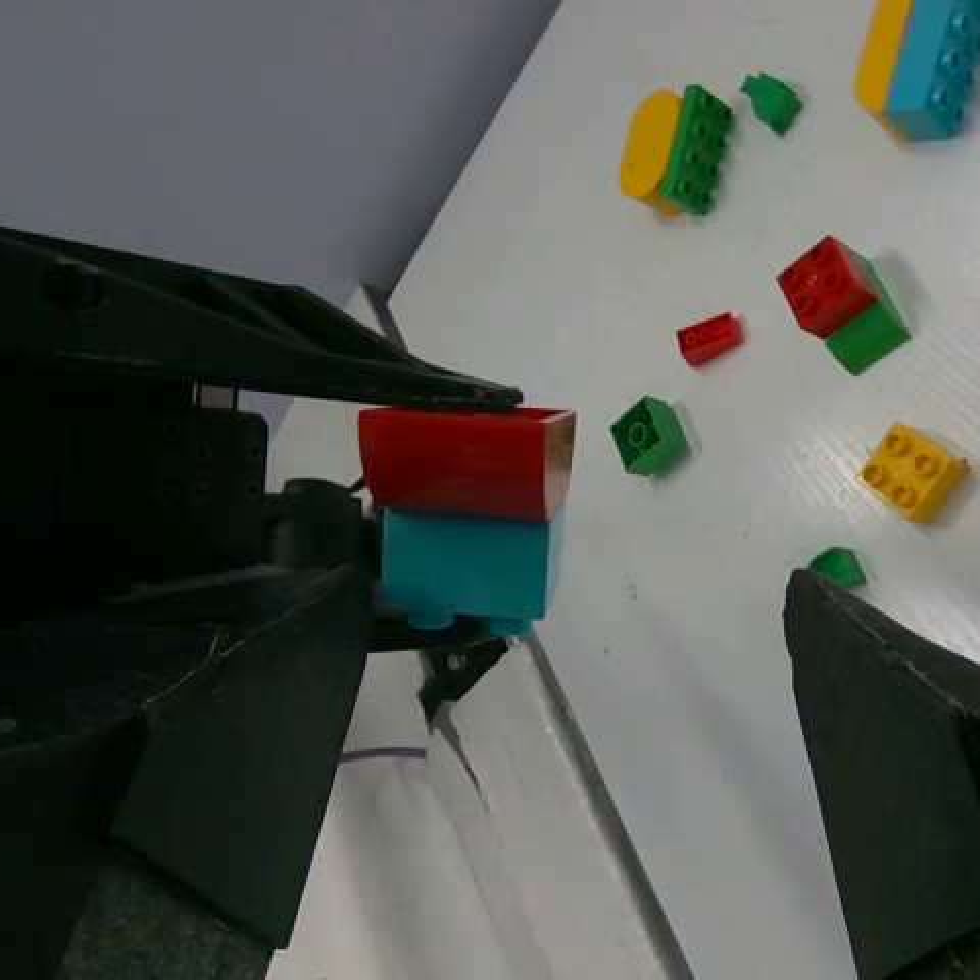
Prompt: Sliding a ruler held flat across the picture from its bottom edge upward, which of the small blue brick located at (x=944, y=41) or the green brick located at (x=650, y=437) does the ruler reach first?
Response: the green brick

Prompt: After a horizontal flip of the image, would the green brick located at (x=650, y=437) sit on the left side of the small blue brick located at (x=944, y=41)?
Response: no

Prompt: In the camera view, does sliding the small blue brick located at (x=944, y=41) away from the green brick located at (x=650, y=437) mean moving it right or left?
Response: right

